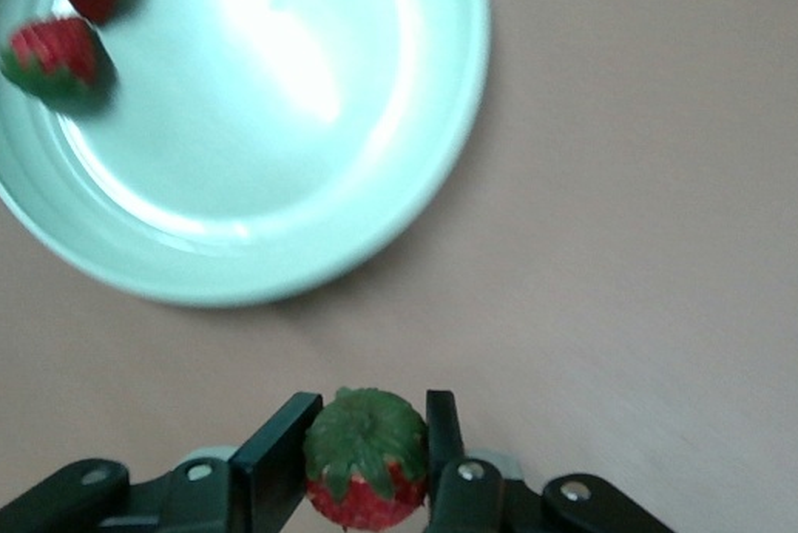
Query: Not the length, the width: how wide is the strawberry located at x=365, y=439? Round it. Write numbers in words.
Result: three centimetres
